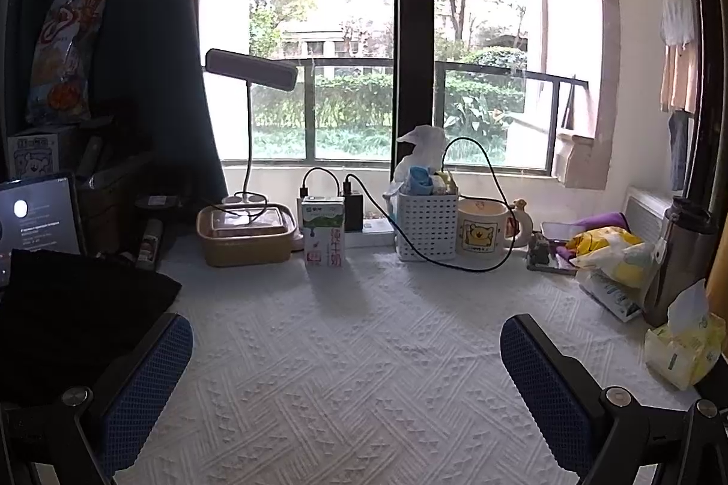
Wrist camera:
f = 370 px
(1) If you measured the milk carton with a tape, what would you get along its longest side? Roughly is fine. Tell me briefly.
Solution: Maybe 108mm.
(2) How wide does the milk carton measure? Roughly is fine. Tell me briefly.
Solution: That'd be about 65mm.
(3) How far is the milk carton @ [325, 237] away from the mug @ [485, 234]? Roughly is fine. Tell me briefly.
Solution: I get 258mm.
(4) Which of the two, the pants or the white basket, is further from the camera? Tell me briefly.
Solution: The white basket is the more distant one.
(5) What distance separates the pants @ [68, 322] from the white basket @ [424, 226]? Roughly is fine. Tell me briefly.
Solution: approx 518mm
